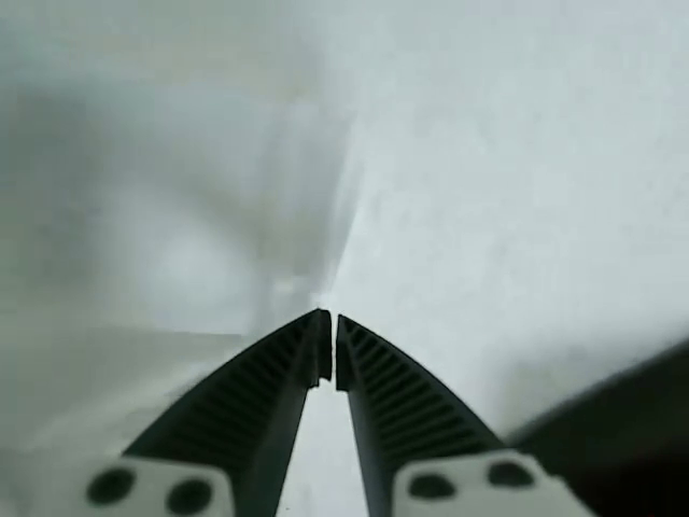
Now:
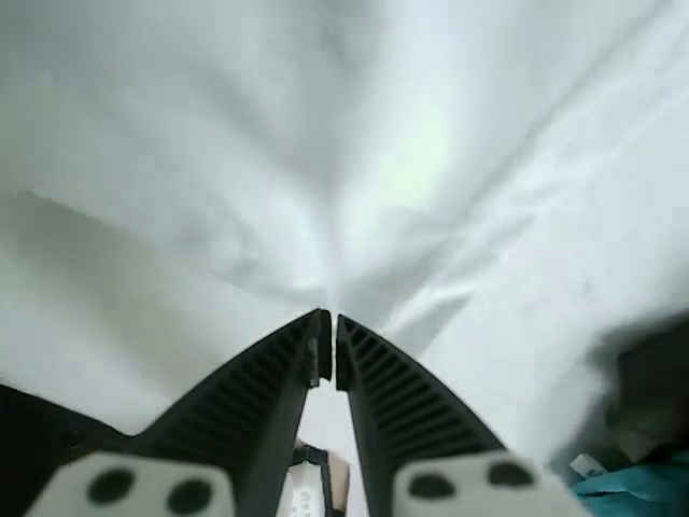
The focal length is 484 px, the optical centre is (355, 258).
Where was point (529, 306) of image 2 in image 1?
hidden
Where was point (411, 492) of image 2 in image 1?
on the gripper
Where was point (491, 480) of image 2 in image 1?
on the gripper
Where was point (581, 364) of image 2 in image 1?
hidden
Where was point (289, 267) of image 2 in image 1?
hidden
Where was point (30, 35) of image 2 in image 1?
out of view
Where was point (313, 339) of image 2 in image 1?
on the gripper
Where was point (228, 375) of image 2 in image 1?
on the gripper
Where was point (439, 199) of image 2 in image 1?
hidden
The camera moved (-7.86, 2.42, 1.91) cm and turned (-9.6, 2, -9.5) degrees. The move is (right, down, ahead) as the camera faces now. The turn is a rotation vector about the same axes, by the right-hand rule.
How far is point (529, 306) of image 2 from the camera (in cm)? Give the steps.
Same point in image 1: hidden, so can't triangulate
Estimated depth ≈ 19.3 cm
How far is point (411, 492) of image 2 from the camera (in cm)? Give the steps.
Same point in image 1: it moves with the camera, so can't triangulate
Estimated depth ≈ 7.1 cm
